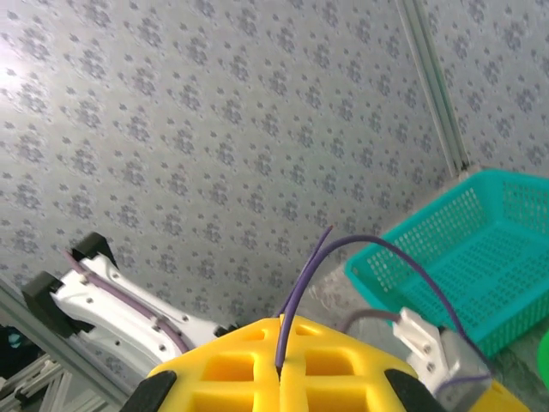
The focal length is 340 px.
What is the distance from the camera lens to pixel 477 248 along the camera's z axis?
62.6 centimetres

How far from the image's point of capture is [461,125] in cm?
84.3

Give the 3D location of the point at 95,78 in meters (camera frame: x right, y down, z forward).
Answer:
(-0.322, -0.229, 0.594)

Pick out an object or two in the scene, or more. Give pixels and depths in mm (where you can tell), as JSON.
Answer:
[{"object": "teal basket", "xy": [479, 257], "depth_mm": 605}, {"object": "dark purple cable", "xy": [300, 286]}]

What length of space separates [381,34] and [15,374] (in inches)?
58.53

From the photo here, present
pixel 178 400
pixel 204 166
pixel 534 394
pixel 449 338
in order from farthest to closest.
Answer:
pixel 204 166 → pixel 534 394 → pixel 449 338 → pixel 178 400

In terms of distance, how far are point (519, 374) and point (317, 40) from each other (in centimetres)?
67.3

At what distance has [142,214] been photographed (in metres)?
0.68

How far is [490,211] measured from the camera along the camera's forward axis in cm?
64.9

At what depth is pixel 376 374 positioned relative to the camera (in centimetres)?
6.1

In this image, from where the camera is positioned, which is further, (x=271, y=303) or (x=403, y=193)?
(x=403, y=193)

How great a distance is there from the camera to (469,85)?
752 millimetres

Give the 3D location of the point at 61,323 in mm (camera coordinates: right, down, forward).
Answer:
(-242, 132, 374)

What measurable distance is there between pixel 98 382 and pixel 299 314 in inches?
17.62

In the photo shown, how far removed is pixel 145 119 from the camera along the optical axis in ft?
2.09

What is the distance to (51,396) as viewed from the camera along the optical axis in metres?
0.94

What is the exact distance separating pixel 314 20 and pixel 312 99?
16.0cm

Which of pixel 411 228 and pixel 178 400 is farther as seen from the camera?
pixel 411 228
